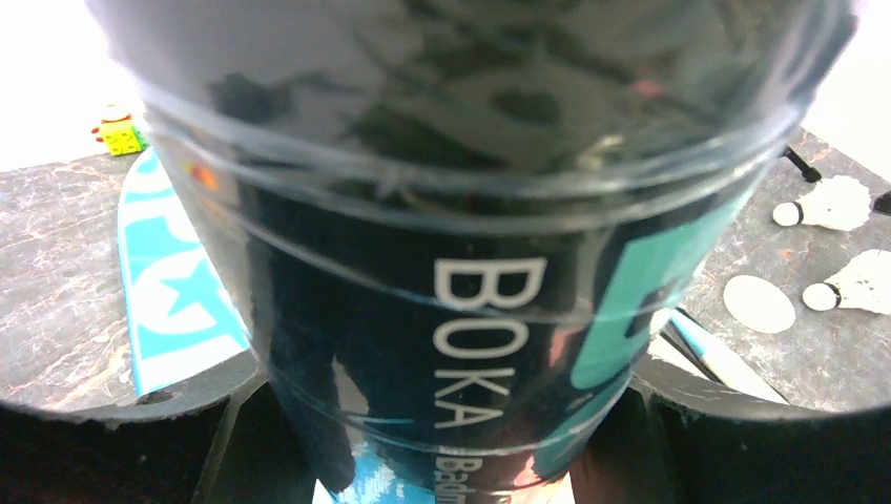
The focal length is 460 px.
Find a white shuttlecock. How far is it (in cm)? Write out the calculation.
Pixel: (833, 207)
Edges: (820, 225), (824, 179)
Span in pixels = √((824 - 820)² + (225 - 179)²) = 46 px
True span ≈ 5.5 cm
Distance from the camera = focal length · true span / span in pixels = 460 · 5.5 / 46 = 55.0 cm
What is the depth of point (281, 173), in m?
0.044
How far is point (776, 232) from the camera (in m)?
0.528
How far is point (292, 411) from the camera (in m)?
0.078
